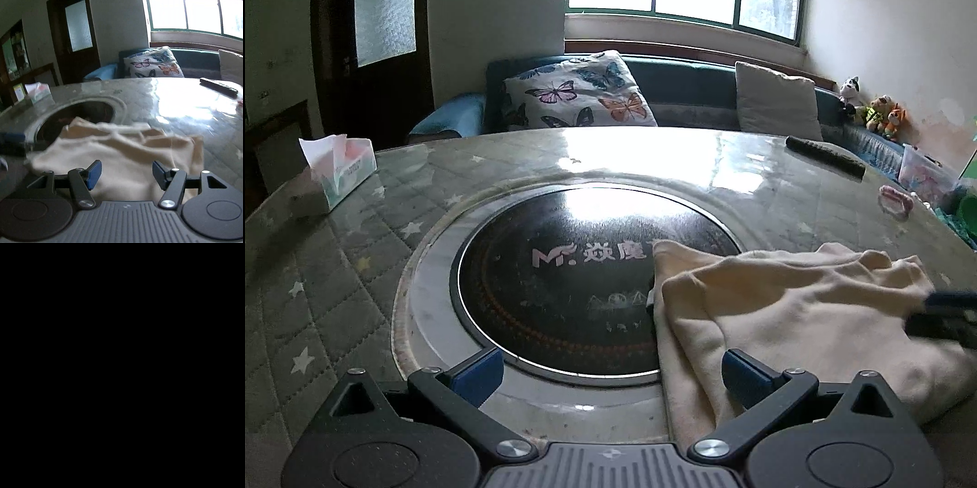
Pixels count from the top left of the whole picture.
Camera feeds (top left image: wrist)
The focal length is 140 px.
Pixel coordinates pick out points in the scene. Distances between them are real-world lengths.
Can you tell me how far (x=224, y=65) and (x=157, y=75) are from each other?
3.038ft

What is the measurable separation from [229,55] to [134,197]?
1.930 m

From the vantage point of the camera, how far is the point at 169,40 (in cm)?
200.9

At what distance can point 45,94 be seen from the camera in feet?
1.973

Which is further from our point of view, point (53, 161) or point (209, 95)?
point (209, 95)

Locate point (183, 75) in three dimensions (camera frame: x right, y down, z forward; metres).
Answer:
(0.702, -0.530, 1.426)

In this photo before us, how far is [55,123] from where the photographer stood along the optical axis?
1.215 feet

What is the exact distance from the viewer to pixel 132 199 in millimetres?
124

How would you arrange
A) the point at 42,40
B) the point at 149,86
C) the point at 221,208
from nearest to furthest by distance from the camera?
the point at 221,208 → the point at 149,86 → the point at 42,40

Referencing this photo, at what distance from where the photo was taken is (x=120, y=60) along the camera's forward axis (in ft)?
5.773

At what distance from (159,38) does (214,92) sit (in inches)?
85.01

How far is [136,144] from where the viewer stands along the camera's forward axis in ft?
0.658

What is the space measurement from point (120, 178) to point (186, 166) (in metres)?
0.083

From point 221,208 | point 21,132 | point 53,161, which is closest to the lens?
point 221,208

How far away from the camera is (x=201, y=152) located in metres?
0.177

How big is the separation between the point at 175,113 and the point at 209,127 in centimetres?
9.0

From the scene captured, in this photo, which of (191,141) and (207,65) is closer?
(191,141)

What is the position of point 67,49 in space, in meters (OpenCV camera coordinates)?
(-1.029, -1.369, 2.259)

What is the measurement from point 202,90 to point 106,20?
1.891 m

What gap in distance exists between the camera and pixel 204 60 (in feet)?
4.632

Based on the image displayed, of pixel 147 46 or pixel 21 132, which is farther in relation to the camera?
pixel 147 46

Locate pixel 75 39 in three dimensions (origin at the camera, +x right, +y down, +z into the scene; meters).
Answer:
(-0.883, -1.565, 2.205)

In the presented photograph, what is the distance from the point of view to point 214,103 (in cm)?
32.7
